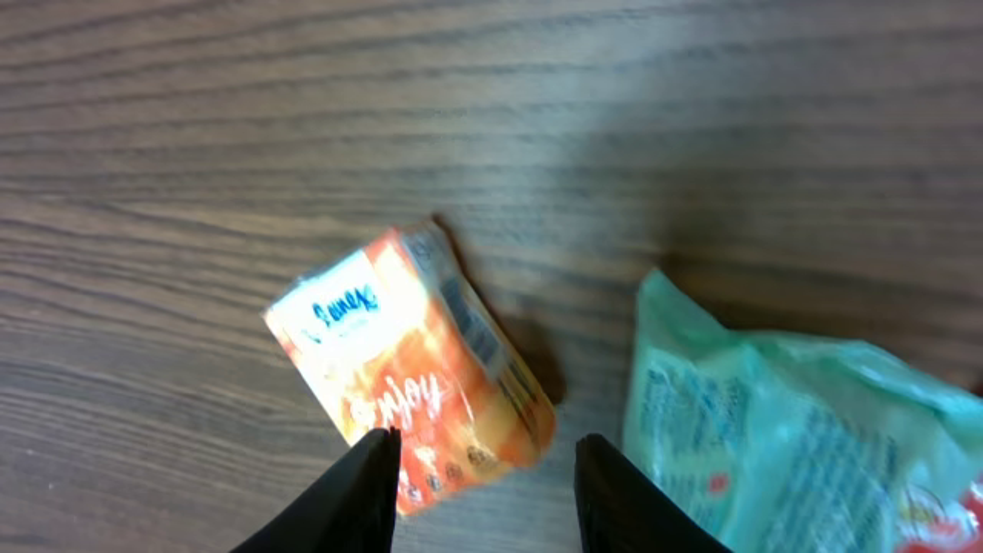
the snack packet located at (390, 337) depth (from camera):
5 inches.
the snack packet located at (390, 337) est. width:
2 inches.
